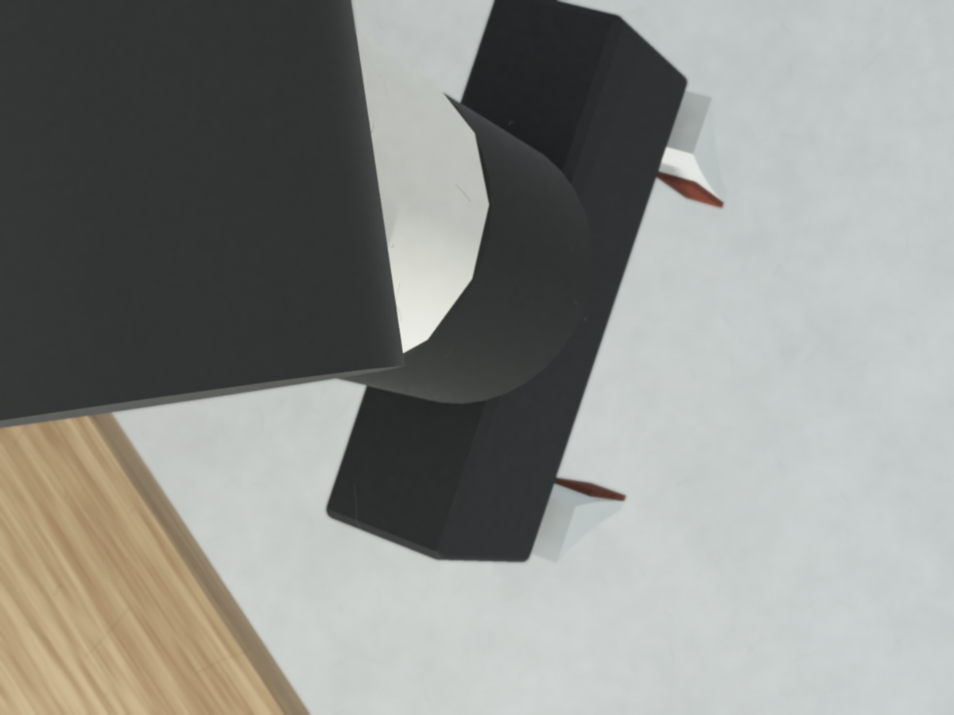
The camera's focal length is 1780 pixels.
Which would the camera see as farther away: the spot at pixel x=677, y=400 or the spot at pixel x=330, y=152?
The spot at pixel x=677, y=400
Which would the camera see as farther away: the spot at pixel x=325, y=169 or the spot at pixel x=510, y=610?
The spot at pixel x=510, y=610
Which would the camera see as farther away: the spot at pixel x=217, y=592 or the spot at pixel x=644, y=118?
The spot at pixel x=217, y=592
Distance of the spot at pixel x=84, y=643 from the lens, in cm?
55.8 cm
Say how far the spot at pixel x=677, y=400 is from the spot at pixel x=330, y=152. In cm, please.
119.1 cm
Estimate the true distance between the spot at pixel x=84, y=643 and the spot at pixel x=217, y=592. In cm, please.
4.4 cm
